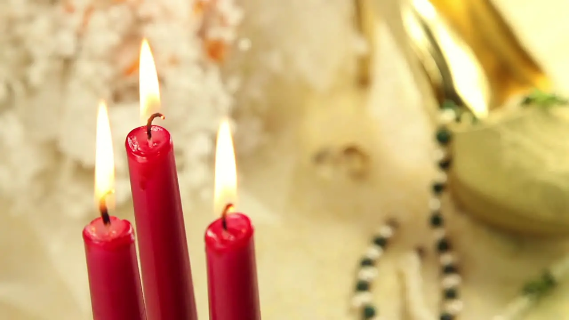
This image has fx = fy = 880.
Prompt: Whats the length of the lit candle flame located at (104, 158)
Report lengths in m. No need to be exact. Number only.
Response: 0.05

Prompt: The red candle located at (159, 209) less wide than 0.01 metres? Yes or no?
Response: no

Prompt: Tell me if the lit candle flame located at (104, 158) is wider than 0.02 metres. Yes or no?
Response: no

